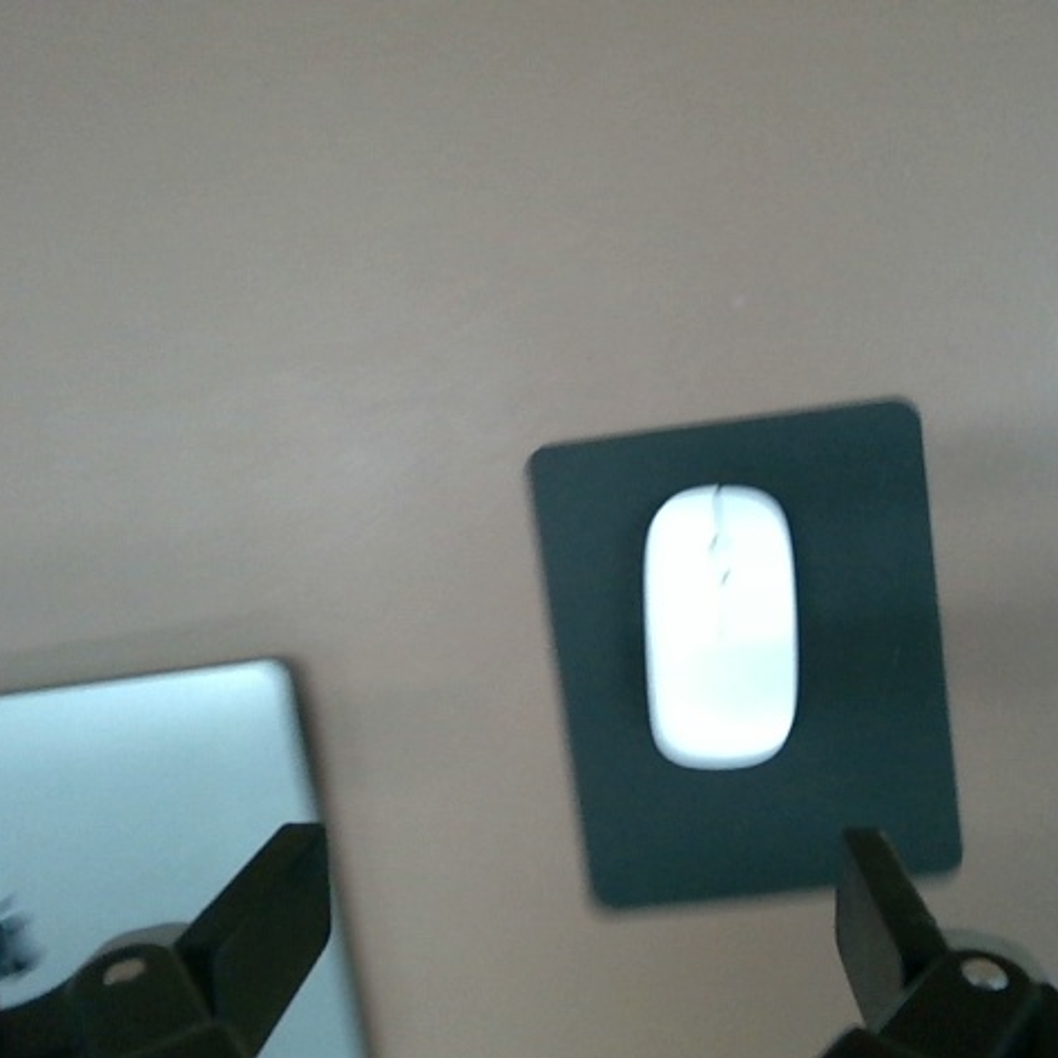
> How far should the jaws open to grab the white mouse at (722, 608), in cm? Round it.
~6 centimetres
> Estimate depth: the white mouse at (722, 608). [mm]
~335 millimetres
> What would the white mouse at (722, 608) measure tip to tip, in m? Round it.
~0.12 metres
